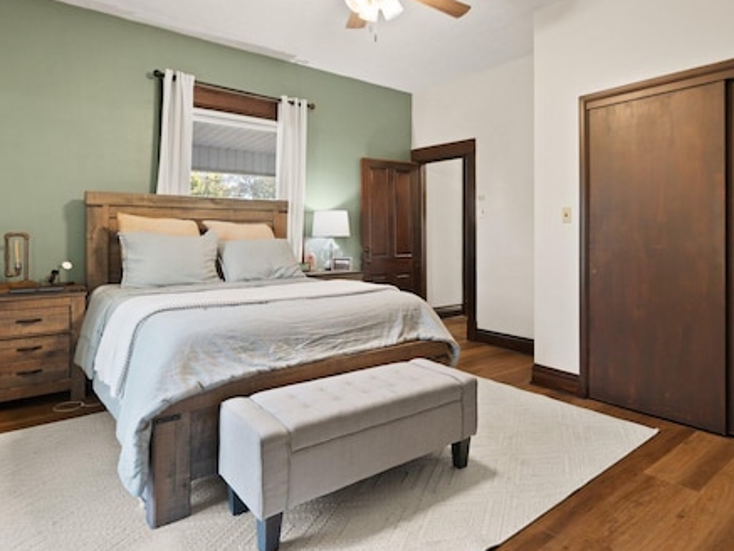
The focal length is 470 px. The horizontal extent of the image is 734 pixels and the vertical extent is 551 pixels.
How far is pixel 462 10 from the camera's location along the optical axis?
2.78 metres

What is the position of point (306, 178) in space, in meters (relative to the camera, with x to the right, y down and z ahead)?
(-0.61, -1.02, 4.98)

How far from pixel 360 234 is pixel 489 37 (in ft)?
7.99

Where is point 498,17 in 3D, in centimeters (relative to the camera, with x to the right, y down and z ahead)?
(105, -206, 358)

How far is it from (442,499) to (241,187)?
3.47 metres

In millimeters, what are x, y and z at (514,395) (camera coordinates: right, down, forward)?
(1071, 855, 3334)

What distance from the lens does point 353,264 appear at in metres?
5.37

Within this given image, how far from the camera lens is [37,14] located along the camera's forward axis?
363 cm

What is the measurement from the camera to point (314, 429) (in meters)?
1.82

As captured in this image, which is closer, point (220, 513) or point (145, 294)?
point (220, 513)

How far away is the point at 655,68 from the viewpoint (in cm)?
277

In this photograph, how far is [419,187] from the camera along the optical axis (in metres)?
5.76

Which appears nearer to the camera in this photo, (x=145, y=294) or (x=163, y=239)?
(x=145, y=294)

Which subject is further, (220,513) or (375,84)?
(375,84)

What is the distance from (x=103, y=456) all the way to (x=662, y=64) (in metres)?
3.94

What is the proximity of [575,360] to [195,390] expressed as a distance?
2.60 metres

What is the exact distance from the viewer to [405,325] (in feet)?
9.00

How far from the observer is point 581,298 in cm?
325

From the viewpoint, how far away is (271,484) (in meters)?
1.74

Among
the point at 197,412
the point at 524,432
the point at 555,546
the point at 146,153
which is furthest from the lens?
the point at 146,153

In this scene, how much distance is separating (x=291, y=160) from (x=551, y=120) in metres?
2.54

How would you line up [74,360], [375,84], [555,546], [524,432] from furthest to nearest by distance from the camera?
[375,84] > [74,360] > [524,432] > [555,546]

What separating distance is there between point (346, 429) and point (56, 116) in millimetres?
3440
